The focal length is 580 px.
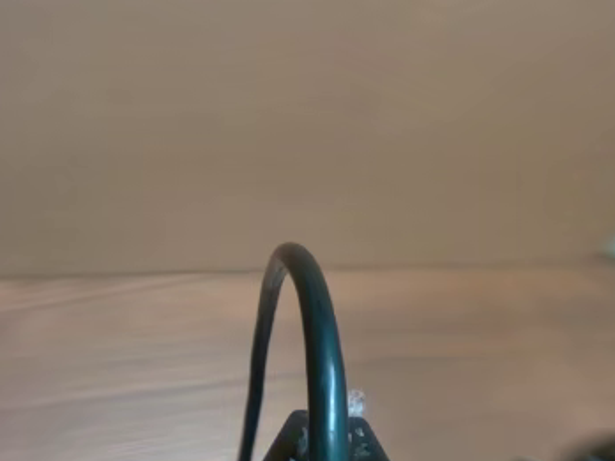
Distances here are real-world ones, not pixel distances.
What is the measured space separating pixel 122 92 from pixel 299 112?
0.182 meters

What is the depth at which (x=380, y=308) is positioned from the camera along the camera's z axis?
849mm

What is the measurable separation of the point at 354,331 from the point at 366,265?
129mm

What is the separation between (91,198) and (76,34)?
19.7 centimetres

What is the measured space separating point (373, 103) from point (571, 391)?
1.812 feet

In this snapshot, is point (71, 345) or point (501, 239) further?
point (501, 239)

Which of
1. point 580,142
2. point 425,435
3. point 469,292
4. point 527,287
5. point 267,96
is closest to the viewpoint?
point 267,96

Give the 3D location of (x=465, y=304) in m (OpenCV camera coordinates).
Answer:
(0.256, 0.120, 0.913)

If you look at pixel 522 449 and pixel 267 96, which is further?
pixel 522 449

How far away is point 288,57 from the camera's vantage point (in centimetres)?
57.1

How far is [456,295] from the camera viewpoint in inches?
36.16

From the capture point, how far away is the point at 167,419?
2.095 feet

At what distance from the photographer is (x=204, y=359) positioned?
0.702 metres

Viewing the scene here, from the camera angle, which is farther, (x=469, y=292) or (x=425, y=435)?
(x=469, y=292)

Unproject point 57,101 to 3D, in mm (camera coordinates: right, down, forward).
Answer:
(-231, -119, 543)

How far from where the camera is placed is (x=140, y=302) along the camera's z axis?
28.72 inches

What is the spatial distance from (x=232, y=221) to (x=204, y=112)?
178mm

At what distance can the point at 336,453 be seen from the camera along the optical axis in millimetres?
75

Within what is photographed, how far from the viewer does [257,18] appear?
53.1 centimetres

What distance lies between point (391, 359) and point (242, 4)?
1.642 feet

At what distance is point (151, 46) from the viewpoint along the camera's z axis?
0.525 metres

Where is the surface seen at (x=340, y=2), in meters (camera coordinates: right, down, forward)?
(0.031, -0.214, 0.540)

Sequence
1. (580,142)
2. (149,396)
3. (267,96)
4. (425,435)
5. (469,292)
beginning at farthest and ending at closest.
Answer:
(469,292) → (580,142) → (425,435) → (149,396) → (267,96)
